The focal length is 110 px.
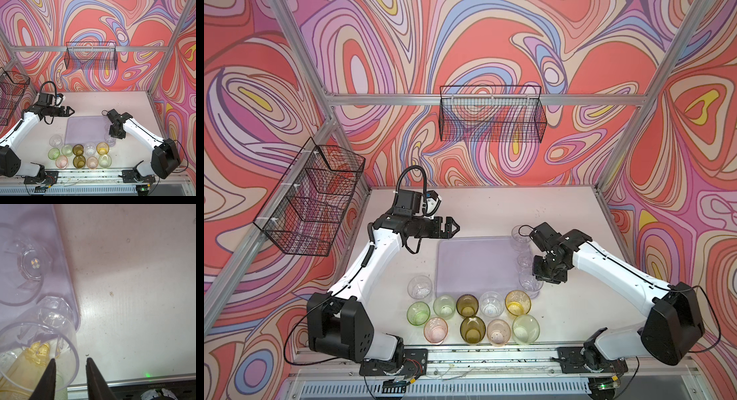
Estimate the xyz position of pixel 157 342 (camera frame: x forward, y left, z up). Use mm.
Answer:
(229, -101, -68)

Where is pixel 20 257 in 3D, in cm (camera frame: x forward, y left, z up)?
(13.3, 10.9, 6.0)

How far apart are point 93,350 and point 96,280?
0.127 meters

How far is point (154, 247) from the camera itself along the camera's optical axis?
168 mm

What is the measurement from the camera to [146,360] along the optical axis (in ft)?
0.793

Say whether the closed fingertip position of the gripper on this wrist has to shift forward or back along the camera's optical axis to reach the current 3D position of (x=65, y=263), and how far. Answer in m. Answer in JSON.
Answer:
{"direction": "forward", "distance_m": 0.056}

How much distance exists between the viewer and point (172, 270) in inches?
7.24

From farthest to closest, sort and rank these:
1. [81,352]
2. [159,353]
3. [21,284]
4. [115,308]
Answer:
[159,353]
[81,352]
[115,308]
[21,284]

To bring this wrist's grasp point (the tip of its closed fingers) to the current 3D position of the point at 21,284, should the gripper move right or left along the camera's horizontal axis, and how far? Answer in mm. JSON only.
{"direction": "left", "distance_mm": 91}

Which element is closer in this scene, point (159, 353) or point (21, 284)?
point (21, 284)

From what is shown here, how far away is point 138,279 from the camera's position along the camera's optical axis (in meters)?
0.180

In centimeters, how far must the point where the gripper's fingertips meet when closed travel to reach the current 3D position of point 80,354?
13.2

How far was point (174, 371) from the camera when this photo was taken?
27.7 centimetres

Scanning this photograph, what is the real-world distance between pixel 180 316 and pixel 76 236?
199 mm

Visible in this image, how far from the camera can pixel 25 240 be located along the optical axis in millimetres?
128

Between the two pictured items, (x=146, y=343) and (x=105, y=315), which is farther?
(x=146, y=343)

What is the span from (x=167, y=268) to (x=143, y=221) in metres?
0.069

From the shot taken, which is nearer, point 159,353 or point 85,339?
point 85,339

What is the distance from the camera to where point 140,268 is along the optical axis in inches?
6.88

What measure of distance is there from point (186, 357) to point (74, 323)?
8.56 inches

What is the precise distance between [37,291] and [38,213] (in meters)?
0.096

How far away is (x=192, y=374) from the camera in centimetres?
27.2

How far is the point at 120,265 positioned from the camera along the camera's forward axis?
16.8 centimetres

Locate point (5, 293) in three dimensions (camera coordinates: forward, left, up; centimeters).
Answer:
(14.6, 14.8, 1.2)

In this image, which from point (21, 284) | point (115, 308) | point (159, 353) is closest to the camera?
point (21, 284)

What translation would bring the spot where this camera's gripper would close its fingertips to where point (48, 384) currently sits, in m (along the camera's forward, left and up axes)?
(-0.030, 0.004, 0.004)

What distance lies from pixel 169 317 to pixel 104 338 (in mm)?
108
